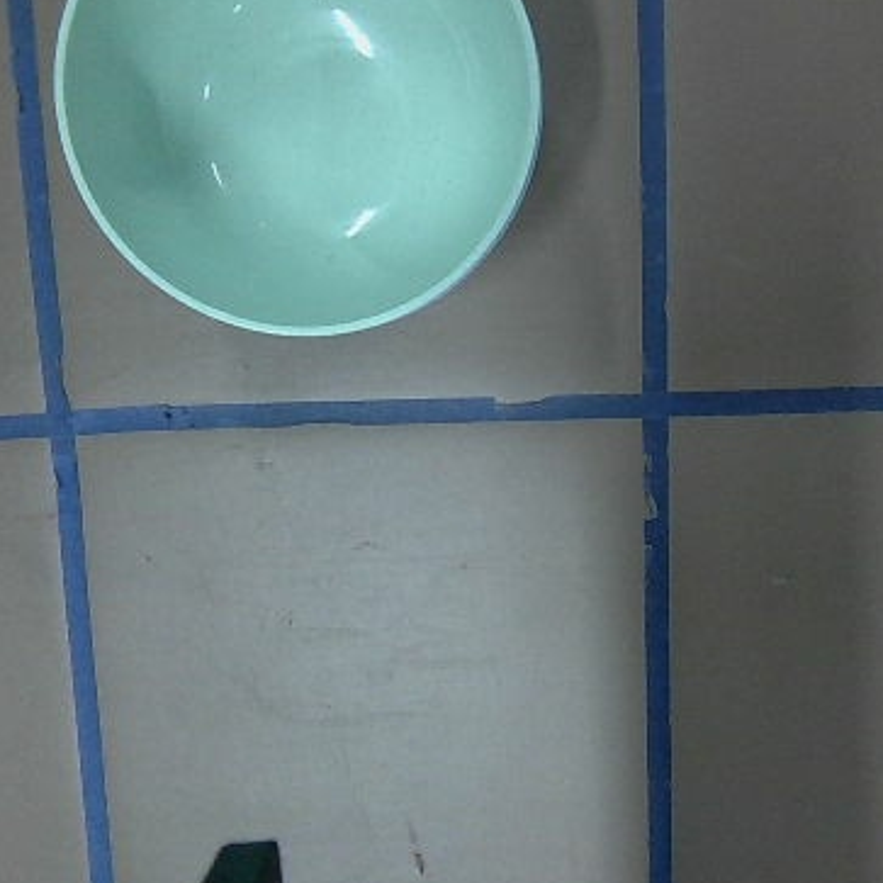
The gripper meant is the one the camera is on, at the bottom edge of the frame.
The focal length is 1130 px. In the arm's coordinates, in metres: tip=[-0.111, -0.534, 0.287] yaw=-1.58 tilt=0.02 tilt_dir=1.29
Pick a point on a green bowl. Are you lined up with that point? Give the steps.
Green bowl: pixel (300, 76)
Where the gripper would land: (586, 520)
Offset right in the image ~ -0.105 m
Offset up in the image ~ 0.173 m
Image right, in the arm's axes = (cos(yaw), sin(yaw)) = (cos(-1.58), sin(-1.58)) = (-0.009, -1.000)
Image up, in the arm's axes = (-sin(yaw), cos(yaw)) = (1.000, -0.009)
Move = offset right * image right + offset up * image up = -0.105 * (-0.009, -1.000) + 0.173 * (1.000, -0.009) = (0.174, 0.103) m
Target = tip + move = (-0.111, -0.534) + (0.174, 0.103) = (0.063, -0.431) m
Length of the move = sqrt(0.174**2 + 0.103**2) = 0.202 m
Lined up (within 0.02 m)? 0.202 >= 0.02, so no
